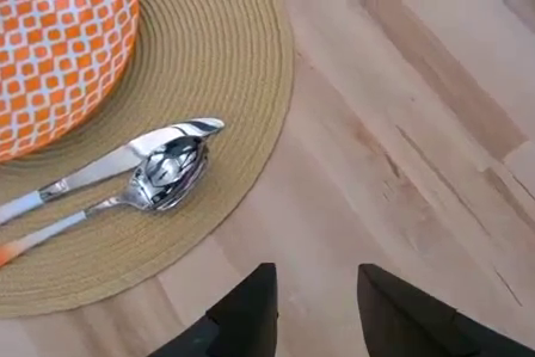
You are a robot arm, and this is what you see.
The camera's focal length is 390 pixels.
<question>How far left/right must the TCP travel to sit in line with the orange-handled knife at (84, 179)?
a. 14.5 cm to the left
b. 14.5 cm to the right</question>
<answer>a.</answer>
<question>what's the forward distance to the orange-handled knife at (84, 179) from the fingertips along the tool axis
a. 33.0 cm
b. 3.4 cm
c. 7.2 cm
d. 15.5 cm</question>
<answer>d.</answer>
